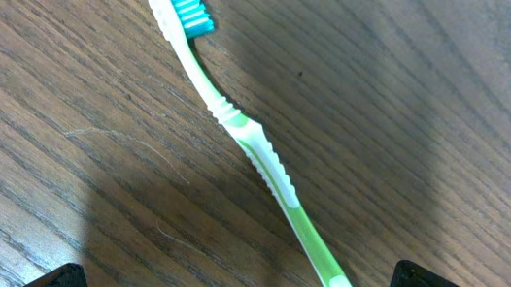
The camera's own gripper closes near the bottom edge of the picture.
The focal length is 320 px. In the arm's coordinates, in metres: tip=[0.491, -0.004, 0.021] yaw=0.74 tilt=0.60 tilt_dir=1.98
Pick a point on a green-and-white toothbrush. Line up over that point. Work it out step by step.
Green-and-white toothbrush: pixel (183, 16)
Where the gripper would land: (212, 259)
Gap right in the picture ≈ -0.014 m
Gap up in the picture ≈ 0.096 m
Picture right, in the arm's axes = (cos(yaw), sin(yaw)) = (cos(0.74), sin(0.74)) = (0.738, 0.674)
Picture up, in the arm's axes = (-sin(yaw), cos(yaw)) = (-0.674, 0.738)
Move = gap right · picture right + gap up · picture up = -0.014 · (0.738, 0.674) + 0.096 · (-0.674, 0.738) = (-0.075, 0.061) m
Target = tip + move = (0.491, -0.004) + (-0.075, 0.061) = (0.416, 0.057) m
Length of the move = √((-0.075)² + 0.061²) = 0.097 m
Already lined up (within 0.02 m)? 0.097 ≥ 0.02, so no
